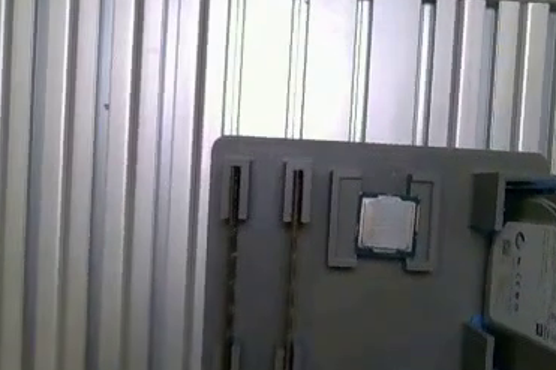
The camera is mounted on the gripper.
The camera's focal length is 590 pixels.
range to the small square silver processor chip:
350 millimetres
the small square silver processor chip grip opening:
34 millimetres
